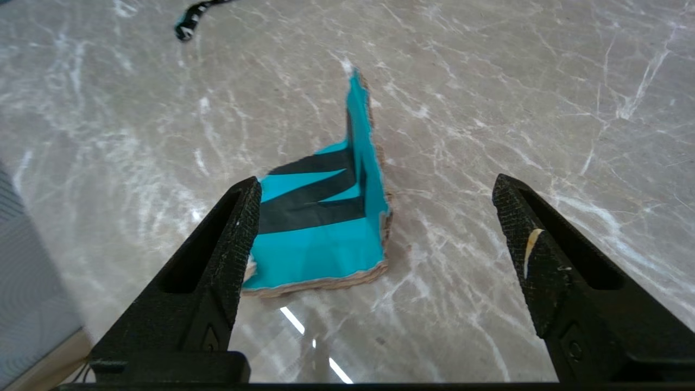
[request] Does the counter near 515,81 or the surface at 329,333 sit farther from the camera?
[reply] the counter near 515,81
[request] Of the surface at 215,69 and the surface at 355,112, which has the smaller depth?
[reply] the surface at 355,112
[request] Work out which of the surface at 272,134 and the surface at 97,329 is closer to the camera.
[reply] the surface at 97,329
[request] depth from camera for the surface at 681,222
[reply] 16.2 cm
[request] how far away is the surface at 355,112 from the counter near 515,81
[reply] 13.1 cm
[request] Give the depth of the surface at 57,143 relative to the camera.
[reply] 23.2 cm
